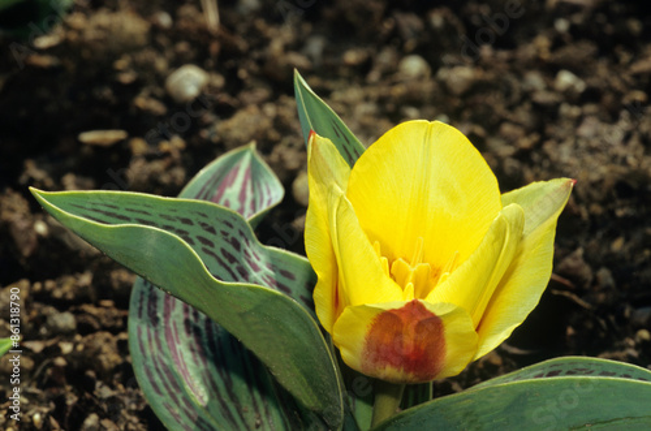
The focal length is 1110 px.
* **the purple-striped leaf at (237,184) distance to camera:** 0.339 metres
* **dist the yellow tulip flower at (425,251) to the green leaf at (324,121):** 0.046 metres
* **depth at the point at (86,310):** 0.366 metres
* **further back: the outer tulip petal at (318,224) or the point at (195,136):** the point at (195,136)
